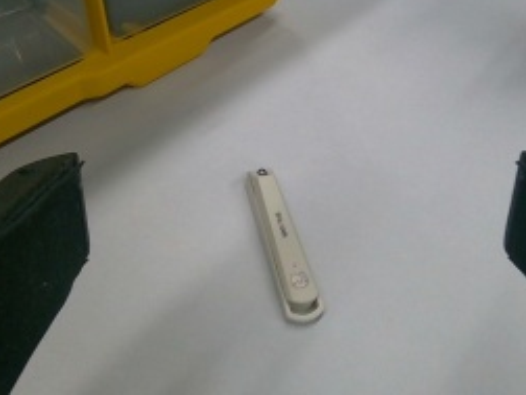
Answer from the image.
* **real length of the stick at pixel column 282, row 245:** 6.9 cm
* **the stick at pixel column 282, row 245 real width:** 1.5 cm
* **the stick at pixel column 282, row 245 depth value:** 18.5 cm
